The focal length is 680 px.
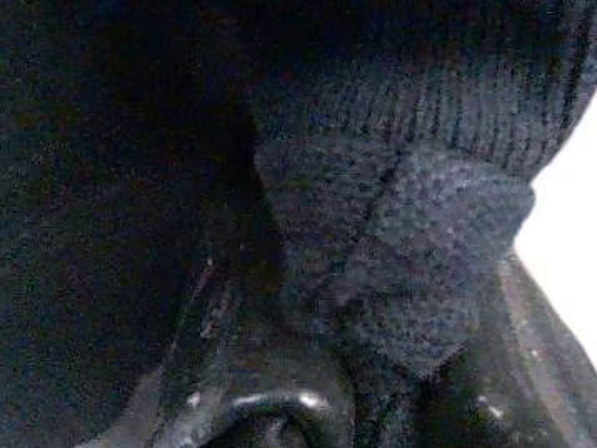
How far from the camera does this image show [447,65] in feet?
0.179

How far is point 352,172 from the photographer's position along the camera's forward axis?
0.175 feet

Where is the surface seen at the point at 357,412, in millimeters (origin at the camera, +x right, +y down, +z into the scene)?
(5, 16, 56)

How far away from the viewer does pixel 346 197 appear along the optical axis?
5.4 cm

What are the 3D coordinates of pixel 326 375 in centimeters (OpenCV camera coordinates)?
(0.2, 1.2, 5.4)

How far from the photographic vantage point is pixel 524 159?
0.057 metres

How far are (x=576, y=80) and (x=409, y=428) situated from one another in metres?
0.031

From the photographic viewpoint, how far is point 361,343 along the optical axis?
56 mm

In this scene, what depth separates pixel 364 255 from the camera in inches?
2.12

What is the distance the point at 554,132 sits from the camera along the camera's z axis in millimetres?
57

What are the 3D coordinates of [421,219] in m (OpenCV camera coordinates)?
(0.009, 0.000, 0.053)

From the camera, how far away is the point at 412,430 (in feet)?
0.187

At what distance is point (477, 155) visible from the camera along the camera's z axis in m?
0.055
